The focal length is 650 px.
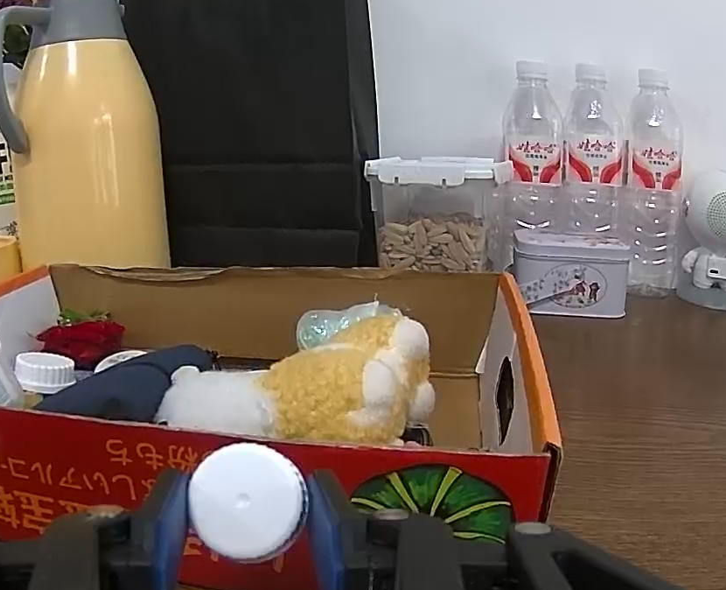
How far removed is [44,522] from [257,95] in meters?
0.469

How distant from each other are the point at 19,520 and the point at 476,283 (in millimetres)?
292

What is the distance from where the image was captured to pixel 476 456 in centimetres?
18.8

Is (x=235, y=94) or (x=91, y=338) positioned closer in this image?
(x=91, y=338)

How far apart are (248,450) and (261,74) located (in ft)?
1.719

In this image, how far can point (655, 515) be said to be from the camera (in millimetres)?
271

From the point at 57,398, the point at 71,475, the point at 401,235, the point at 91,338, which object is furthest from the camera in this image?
the point at 401,235

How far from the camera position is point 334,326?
14.19 inches

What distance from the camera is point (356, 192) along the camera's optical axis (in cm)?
59.7

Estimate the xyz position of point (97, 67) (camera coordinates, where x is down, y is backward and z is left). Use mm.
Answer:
(-198, -499, 219)

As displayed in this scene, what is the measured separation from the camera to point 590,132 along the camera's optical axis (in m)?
0.614

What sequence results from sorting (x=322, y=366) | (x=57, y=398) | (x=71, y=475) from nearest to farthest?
(x=71, y=475) < (x=322, y=366) < (x=57, y=398)

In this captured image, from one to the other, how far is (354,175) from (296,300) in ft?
0.671

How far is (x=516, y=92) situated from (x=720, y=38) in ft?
0.809

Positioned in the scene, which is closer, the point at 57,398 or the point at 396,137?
the point at 57,398

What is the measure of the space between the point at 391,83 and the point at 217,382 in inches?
19.39

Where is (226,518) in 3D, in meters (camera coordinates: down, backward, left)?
(0.045, -0.123, 0.027)

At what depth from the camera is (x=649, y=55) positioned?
2.004ft

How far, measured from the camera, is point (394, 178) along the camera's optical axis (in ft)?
1.846

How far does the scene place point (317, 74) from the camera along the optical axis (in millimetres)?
574

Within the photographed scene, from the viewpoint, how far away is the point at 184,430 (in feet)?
0.655

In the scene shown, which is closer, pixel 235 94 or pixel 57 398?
pixel 57 398

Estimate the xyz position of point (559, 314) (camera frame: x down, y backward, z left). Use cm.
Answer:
(1.6, -56.5, -17.6)
